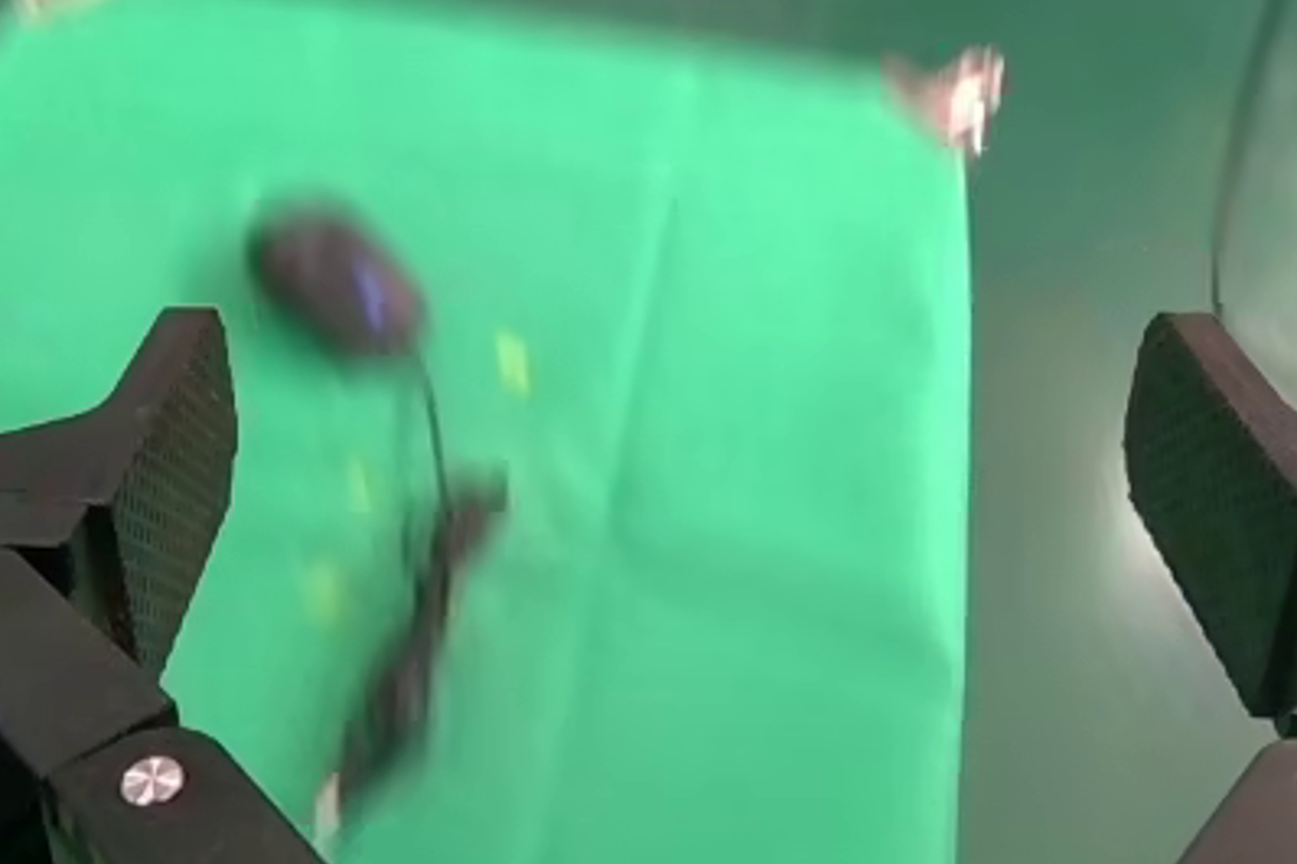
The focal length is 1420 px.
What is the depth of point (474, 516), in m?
0.59
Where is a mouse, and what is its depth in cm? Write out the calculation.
Location: (337, 282)
Endpoints: (271, 215), (409, 354)
Size in the image = √((409 − 271)² + (354 − 215)²) = 196 px
Actual size ≈ 9.6 cm
Distance from the camera = focal length × actual size ÷ size in the image = 1420 × 9.6 ÷ 196 = 69.6 cm
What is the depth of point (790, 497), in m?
0.61
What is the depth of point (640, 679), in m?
0.55
